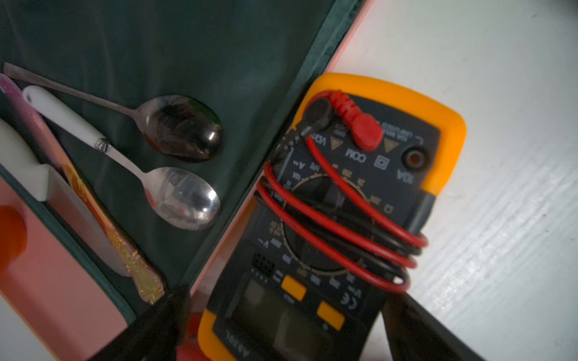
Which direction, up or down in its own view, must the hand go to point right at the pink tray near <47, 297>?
down
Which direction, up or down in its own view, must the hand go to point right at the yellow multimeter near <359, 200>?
up
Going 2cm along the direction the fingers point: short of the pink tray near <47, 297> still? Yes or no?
Yes.
